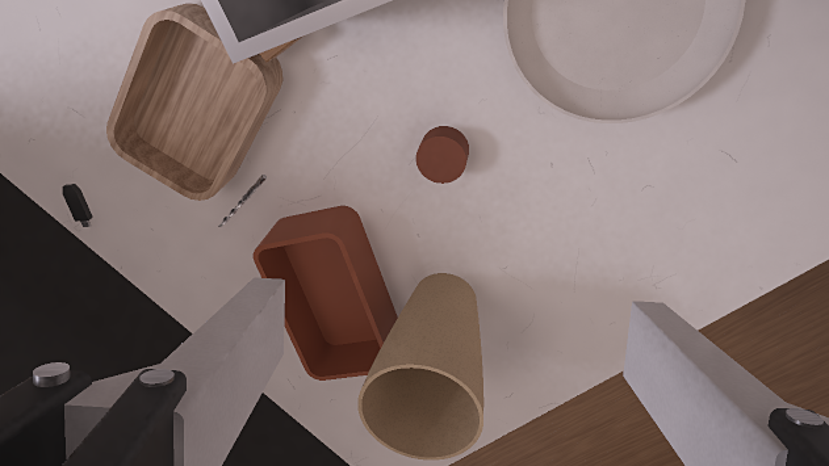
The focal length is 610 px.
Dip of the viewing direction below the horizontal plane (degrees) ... 59
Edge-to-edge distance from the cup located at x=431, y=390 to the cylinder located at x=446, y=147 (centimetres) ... 8.8
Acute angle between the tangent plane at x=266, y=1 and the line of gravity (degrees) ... 0
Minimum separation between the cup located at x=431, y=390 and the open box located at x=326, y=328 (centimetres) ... 1.3
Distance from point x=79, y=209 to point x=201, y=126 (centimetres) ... 15.4
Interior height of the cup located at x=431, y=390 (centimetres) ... 12.2
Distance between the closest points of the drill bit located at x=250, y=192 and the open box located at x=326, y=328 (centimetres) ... 3.0
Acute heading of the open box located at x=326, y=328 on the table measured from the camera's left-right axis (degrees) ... 73
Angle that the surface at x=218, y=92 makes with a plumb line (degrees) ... 90
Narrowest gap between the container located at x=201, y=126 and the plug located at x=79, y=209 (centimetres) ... 8.5
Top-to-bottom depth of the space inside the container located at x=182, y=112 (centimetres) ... 2.6
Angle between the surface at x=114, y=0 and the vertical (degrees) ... 90
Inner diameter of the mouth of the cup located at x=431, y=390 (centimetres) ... 7.9
